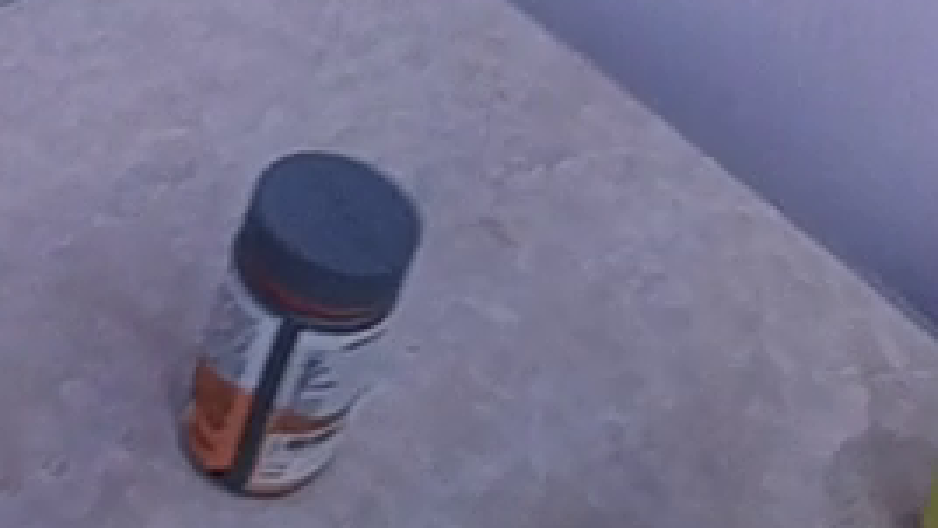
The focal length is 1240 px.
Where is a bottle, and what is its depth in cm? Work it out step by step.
Position in the image: (330, 236)
Opposite edges: (217, 297), (375, 354)
Apparent span = √((375 − 217)² + (354 − 297)²) = 168 px
Real span ≈ 5.0 cm
Distance from the camera = focal length × real span ÷ apparent span = 1240 × 5.0 ÷ 168 = 36.9 cm
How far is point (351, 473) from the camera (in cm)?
42.5
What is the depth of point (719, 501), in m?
0.505
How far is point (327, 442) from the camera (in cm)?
39.1
